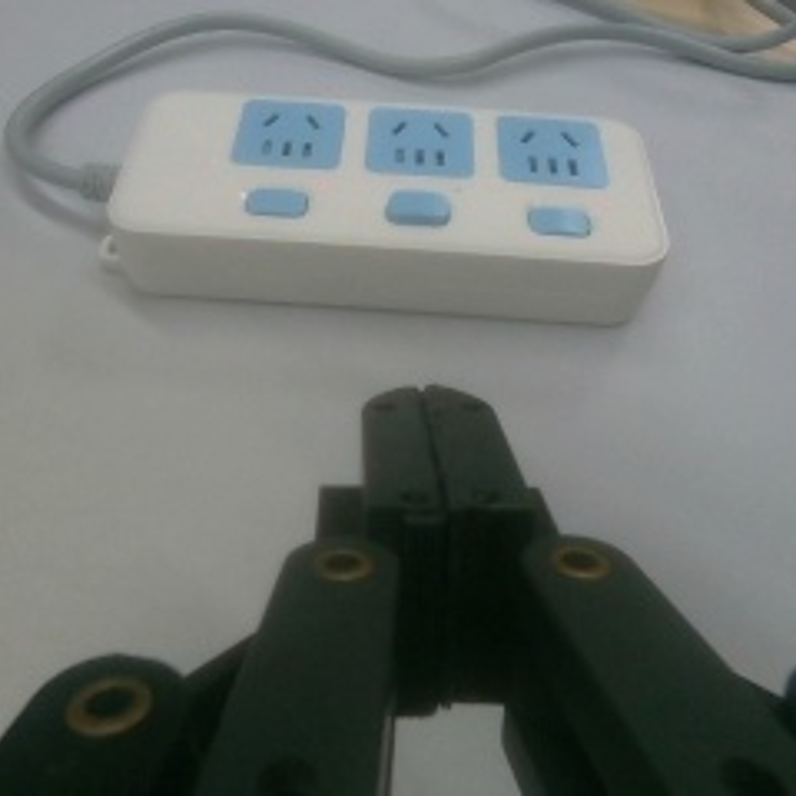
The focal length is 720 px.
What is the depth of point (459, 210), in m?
0.22
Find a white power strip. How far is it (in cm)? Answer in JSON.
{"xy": [459, 210], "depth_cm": 21.6}
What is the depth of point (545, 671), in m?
0.07
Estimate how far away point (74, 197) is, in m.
0.26
